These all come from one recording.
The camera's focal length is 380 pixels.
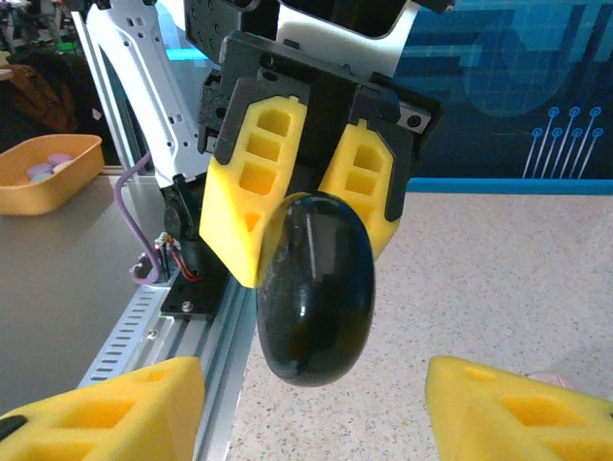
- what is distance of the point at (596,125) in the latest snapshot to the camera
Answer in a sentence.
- The camera sees the point at (596,125) in the latest snapshot at a depth of 70.8 centimetres.
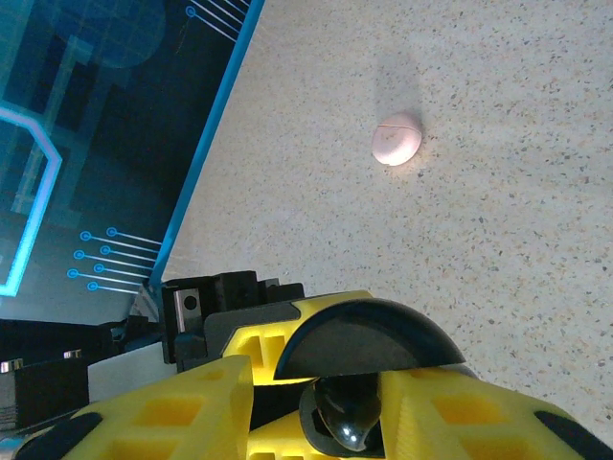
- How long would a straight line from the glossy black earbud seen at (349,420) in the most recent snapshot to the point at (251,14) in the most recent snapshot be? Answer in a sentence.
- The glossy black earbud seen at (349,420) in the most recent snapshot and the point at (251,14) in the most recent snapshot sit about 80.0 centimetres from each other.
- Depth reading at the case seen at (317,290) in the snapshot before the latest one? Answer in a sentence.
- The case seen at (317,290) in the snapshot before the latest one appears at a camera distance of 8.2 centimetres.
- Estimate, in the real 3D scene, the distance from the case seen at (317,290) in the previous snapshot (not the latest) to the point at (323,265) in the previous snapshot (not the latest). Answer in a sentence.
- In the real scene, the case seen at (317,290) in the previous snapshot (not the latest) and the point at (323,265) in the previous snapshot (not the latest) are separated by 0.6 centimetres, point to point.
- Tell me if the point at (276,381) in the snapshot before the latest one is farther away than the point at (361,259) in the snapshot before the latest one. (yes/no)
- yes
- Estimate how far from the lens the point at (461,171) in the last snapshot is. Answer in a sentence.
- The camera sees the point at (461,171) in the last snapshot at a depth of 30.1 centimetres.
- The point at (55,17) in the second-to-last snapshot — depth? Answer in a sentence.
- The distance between the lens and the point at (55,17) in the second-to-last snapshot is 384.6 centimetres.
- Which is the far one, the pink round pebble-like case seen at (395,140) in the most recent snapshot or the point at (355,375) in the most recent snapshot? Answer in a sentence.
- Of the pink round pebble-like case seen at (395,140) in the most recent snapshot and the point at (355,375) in the most recent snapshot, the camera is farther from the pink round pebble-like case seen at (395,140) in the most recent snapshot.
